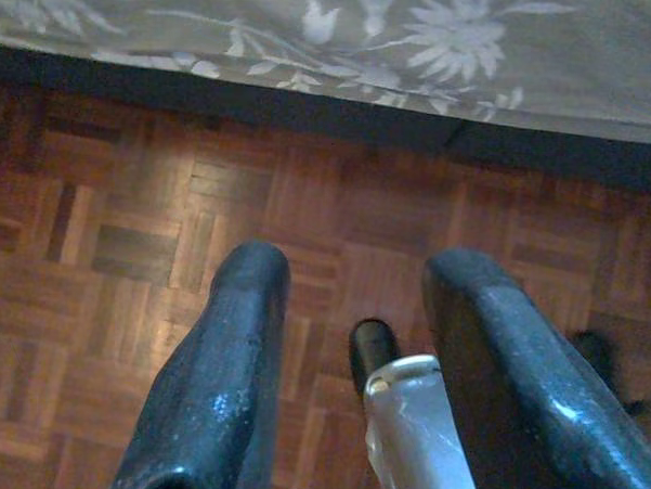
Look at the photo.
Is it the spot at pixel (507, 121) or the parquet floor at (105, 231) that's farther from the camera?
The parquet floor at (105, 231).
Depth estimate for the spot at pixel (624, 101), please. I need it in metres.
0.368 m.
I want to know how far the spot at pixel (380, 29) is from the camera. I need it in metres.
0.344 m.
